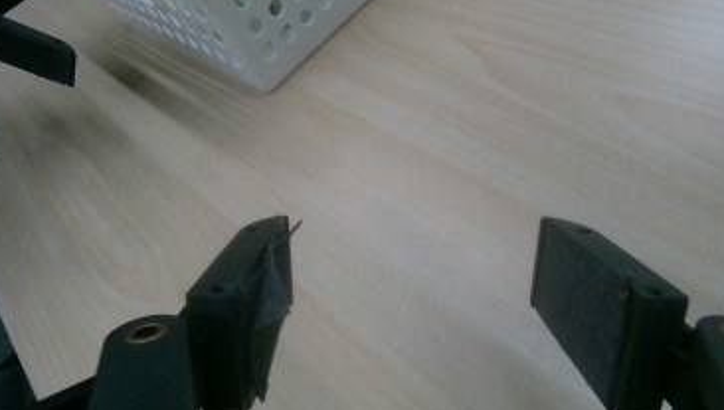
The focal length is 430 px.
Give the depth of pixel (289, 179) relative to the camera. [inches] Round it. 8 in.
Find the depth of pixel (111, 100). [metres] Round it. 0.29 m.
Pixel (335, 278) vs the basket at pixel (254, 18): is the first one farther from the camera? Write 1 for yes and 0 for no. 0
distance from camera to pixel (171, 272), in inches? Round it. 8 in.
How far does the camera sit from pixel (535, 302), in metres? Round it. 0.10 m.
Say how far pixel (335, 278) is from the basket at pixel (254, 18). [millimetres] 137 mm.
